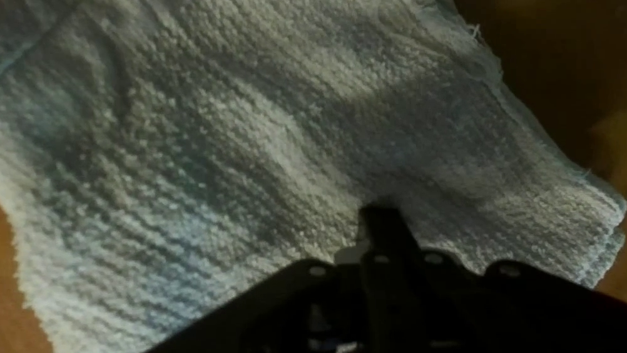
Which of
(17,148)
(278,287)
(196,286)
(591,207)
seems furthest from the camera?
(591,207)

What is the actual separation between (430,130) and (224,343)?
112 mm

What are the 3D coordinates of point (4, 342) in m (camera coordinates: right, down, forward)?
(-0.100, 0.054, 0.145)

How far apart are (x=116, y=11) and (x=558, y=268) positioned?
0.620 feet

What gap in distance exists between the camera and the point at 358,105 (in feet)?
0.538

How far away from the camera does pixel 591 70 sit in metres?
0.206

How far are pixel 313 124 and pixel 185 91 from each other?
0.044 metres

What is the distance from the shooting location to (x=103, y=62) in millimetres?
142

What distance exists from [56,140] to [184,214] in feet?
0.149

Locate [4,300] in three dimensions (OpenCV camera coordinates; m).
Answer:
(-0.100, 0.040, 0.145)

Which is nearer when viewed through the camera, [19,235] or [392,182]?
[19,235]

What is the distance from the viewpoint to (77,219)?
0.464 ft

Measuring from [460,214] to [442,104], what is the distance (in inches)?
1.70

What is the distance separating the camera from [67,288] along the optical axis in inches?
5.66

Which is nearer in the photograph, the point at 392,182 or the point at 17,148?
the point at 17,148

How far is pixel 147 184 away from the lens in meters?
0.147

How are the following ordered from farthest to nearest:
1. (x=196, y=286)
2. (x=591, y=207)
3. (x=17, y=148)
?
(x=591, y=207) > (x=196, y=286) > (x=17, y=148)

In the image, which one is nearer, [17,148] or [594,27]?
[17,148]

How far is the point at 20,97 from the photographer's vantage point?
13.4 centimetres

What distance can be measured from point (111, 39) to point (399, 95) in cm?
9.9

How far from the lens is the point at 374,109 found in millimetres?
165

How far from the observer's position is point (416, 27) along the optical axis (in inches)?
6.73

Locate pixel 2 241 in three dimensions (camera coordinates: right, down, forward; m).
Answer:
(-0.099, 0.021, 0.144)
